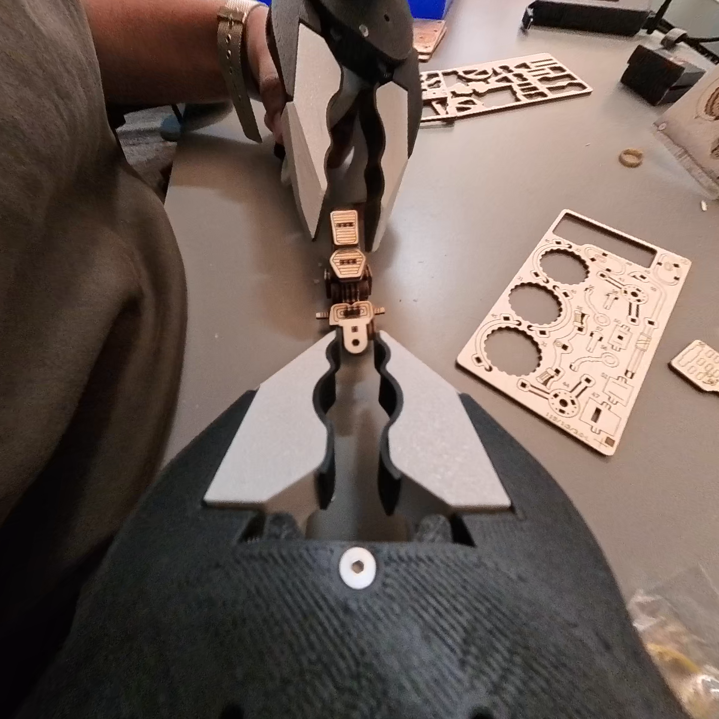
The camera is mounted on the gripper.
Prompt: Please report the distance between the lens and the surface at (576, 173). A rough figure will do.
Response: 26 centimeters, roughly.

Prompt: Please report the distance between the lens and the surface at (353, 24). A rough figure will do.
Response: 16 centimeters, roughly.

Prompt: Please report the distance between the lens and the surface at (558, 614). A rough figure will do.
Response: 4 centimeters, roughly.

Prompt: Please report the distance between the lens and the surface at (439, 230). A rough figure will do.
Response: 23 centimeters, roughly.

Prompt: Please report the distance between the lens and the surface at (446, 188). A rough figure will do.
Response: 25 centimeters, roughly.

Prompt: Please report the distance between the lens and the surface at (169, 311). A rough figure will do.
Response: 19 centimeters, roughly.

